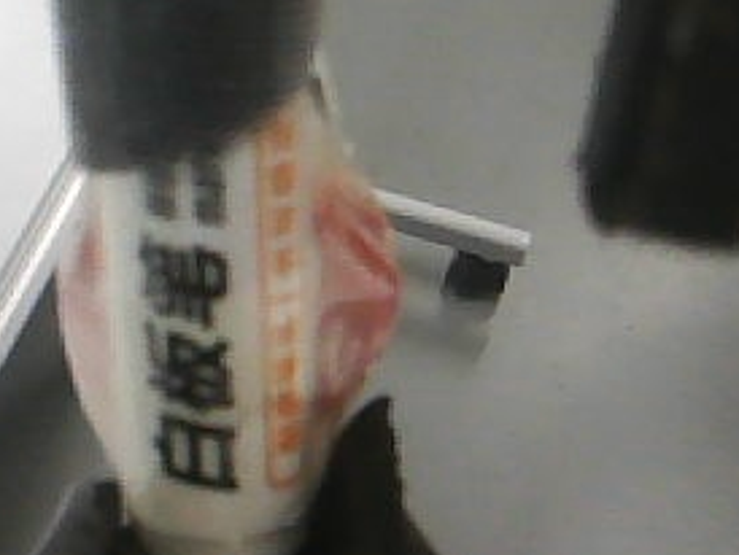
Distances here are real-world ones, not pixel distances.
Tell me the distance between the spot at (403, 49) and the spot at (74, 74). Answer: 1.48 m.
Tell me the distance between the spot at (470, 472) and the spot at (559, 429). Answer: 0.10 m.
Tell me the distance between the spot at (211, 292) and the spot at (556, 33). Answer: 1.52 m.
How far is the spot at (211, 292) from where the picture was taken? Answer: 0.09 m.
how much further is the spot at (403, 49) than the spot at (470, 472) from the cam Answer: 0.31 m.
